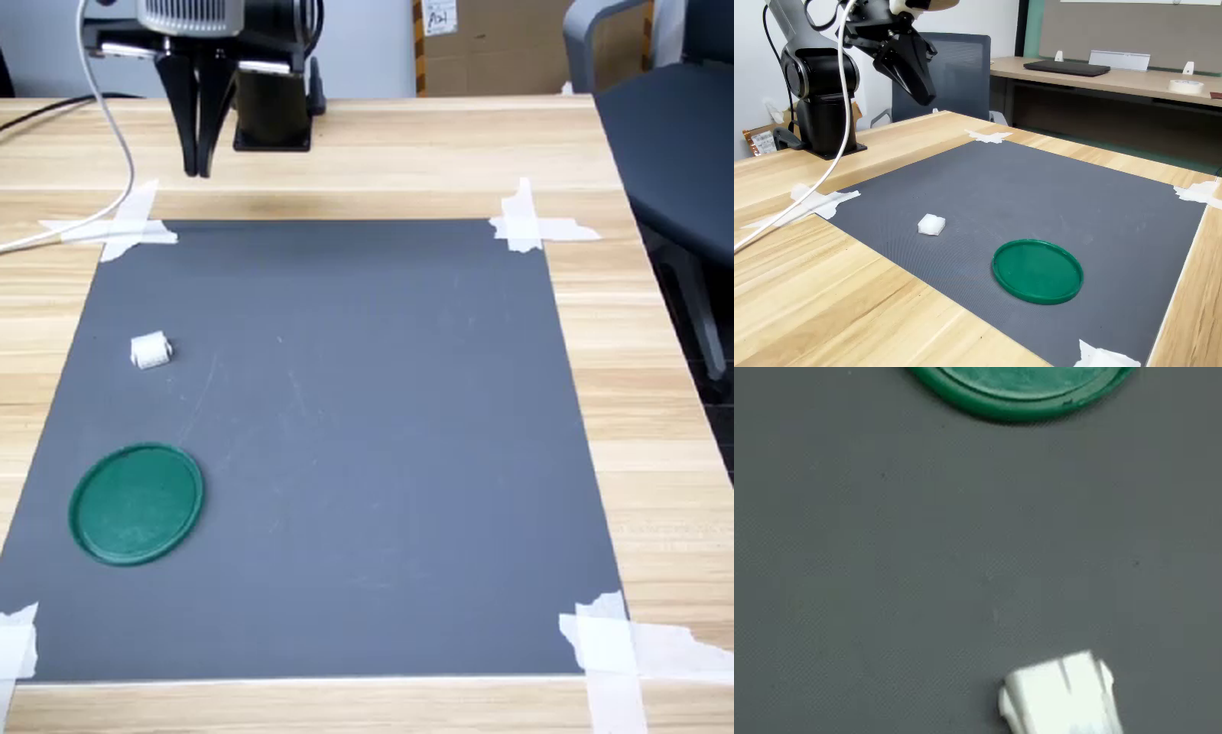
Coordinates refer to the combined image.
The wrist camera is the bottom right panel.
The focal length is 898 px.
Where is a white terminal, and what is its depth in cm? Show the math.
Position in the image: (1062, 709)
Edges: (1007, 722), (1113, 691)
Apparent size = √((1113 - 1007)² + (722 - 691)²) = 110 px
True size ≈ 3.0 cm
Distance from the camera = focal length × true size / apparent size = 898 × 3.0 / 110 = 24.5 cm
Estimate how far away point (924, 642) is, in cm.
25.0
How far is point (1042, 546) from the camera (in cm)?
26.3
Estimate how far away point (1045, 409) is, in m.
0.269
